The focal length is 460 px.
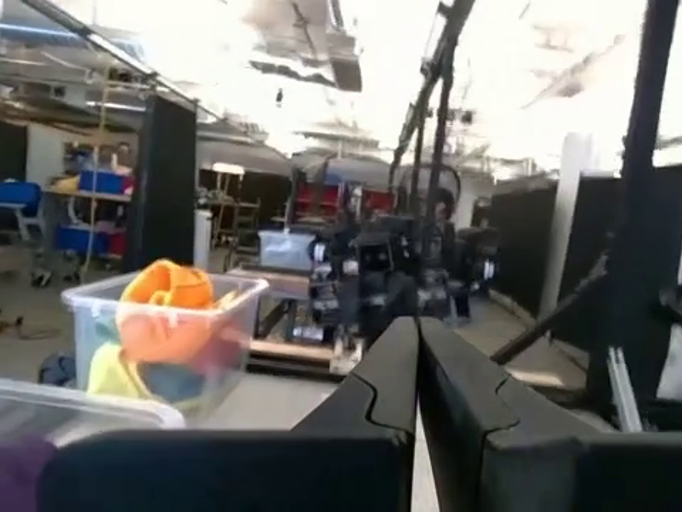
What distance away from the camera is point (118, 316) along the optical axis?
1.778 feet

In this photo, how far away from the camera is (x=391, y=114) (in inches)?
203.68

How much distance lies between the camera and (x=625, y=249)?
68.2 cm

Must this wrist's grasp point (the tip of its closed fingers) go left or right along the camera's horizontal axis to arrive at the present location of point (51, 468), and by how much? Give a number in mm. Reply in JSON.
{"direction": "left", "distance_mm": 40}

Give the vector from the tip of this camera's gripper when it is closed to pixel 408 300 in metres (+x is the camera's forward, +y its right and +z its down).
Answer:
(0.457, 0.065, 0.035)

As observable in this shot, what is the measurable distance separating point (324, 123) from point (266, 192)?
1032 mm

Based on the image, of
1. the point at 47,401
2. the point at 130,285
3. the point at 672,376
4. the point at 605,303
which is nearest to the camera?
the point at 47,401

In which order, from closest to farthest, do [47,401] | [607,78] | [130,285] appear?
1. [47,401]
2. [130,285]
3. [607,78]

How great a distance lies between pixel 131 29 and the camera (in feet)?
16.301

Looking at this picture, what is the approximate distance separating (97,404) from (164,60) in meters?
5.710

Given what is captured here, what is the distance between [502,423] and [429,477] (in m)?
0.508

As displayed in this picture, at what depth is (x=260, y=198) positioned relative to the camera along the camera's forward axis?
508.5 cm

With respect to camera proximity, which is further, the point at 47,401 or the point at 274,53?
the point at 274,53

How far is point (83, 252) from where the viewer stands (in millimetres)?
4782

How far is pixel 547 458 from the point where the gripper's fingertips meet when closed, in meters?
0.065

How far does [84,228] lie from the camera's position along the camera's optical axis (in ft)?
15.606

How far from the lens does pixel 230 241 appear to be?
16.782 feet

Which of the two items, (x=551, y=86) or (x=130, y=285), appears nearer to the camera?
(x=130, y=285)

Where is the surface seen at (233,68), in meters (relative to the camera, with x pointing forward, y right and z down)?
(5.231, -1.181, -2.077)

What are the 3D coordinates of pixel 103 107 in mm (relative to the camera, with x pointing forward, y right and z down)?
(5232, -2585, -1621)

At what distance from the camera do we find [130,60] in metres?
5.165

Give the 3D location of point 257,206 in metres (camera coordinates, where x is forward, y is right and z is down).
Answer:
(5.091, -0.888, -0.530)

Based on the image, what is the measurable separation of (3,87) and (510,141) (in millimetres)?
5452

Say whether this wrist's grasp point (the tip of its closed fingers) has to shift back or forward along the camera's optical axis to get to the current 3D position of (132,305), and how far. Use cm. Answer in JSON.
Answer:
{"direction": "forward", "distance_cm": 42.3}

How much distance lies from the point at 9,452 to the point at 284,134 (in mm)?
5281

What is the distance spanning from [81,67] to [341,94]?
9.180 feet

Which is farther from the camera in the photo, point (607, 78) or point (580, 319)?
point (607, 78)
